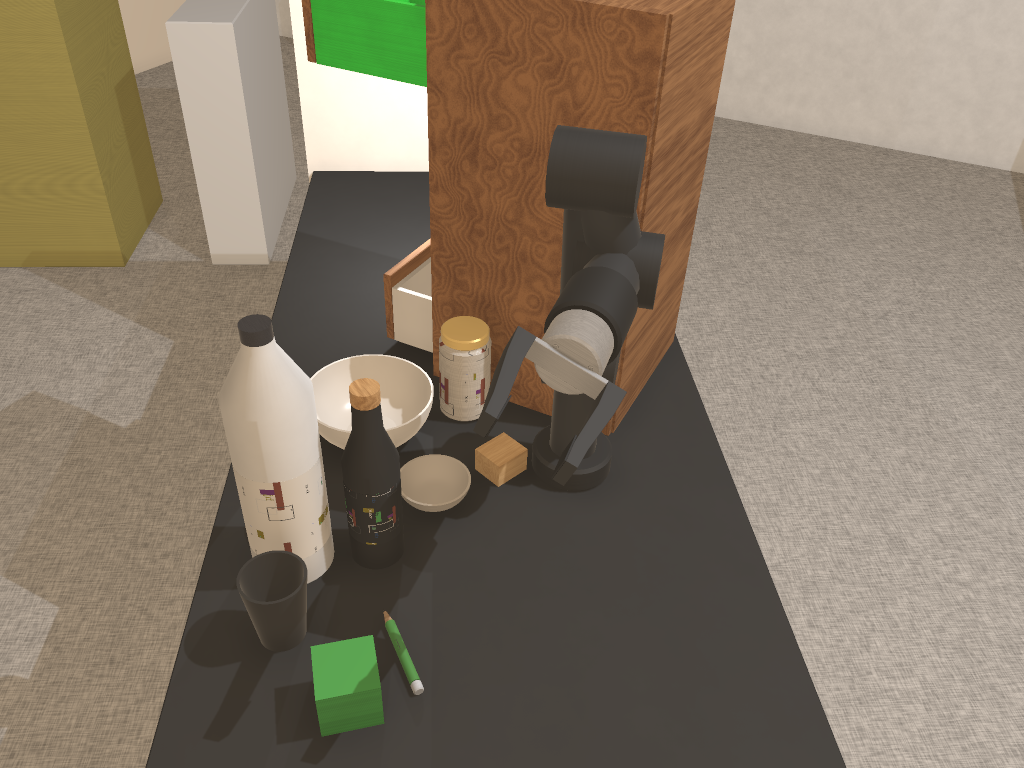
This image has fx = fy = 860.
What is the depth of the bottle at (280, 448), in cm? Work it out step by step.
Real size ≈ 8.4 cm
Edge pixels: (231, 458), (319, 441)
Apparent size = √((319 − 231)² + (458 − 441)²) = 90 px
Depth = focal length × real size / apparent size = 860 × 8.4 / 90 = 80.3 cm
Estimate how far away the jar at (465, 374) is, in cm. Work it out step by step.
Real size ≈ 14.1 cm
Edge pixels: (465, 316), (465, 421)
Apparent size = 421 − 316 = 105 px
Depth = focal length × real size / apparent size = 860 × 14.1 / 105 = 115.5 cm
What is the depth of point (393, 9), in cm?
98.8
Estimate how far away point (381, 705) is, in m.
0.786
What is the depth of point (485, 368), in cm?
111.6
